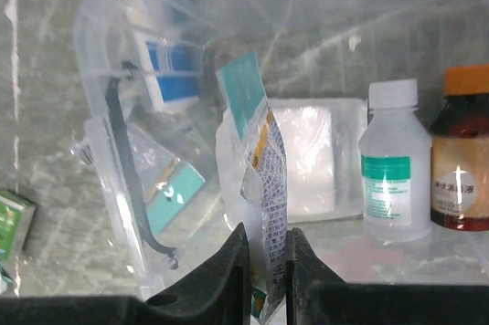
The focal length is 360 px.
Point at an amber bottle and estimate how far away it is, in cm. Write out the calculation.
Location: (470, 131)
Edges: (469, 67), (469, 230)
Size in the image = 230 − 67 = 163 px
Physical size ≈ 9.7 cm
Distance = focal length × physical size ÷ size in the image = 360 × 9.7 ÷ 163 = 21.4 cm
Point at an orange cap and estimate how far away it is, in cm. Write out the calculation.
Location: (466, 80)
Edges: (470, 66), (472, 94)
Size in the image = √((472 − 470)² + (94 − 66)²) = 28 px
Physical size ≈ 1.6 cm
Distance = focal length × physical size ÷ size in the image = 360 × 1.6 ÷ 28 = 20.6 cm
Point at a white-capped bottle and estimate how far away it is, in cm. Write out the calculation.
Location: (395, 144)
Edges: (395, 81), (395, 240)
Size in the image = 240 − 81 = 159 px
Physical size ≈ 9.8 cm
Distance = focal length × physical size ÷ size in the image = 360 × 9.8 ÷ 159 = 22.2 cm
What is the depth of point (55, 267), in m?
0.338
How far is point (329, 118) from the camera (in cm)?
24.5
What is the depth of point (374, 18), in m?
0.237
